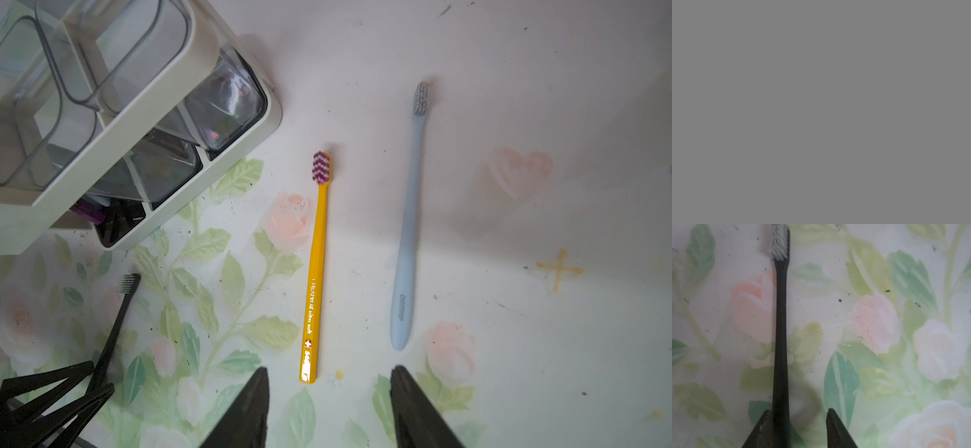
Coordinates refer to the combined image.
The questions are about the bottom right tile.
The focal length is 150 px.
Prompt: Measure the sideways offset of the black toothbrush at x=781, y=320 from the jaws.
Response: 1.3 cm to the left

Prompt: What's the distance to the black toothbrush at x=781, y=320 from the camera position?
Response: about 9.9 cm

